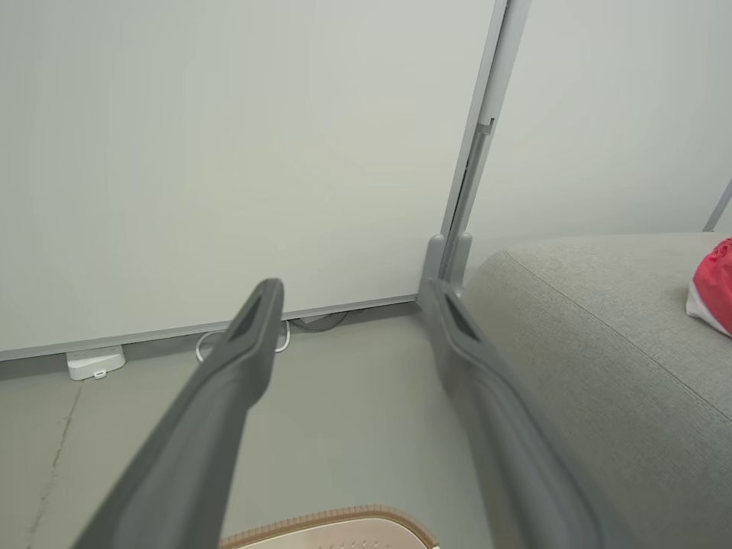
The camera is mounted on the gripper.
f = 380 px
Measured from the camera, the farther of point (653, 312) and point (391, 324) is point (391, 324).
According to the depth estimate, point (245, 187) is sixty-four centimetres from the camera.
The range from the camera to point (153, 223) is sixty-one centimetres.
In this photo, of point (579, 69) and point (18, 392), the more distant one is point (579, 69).
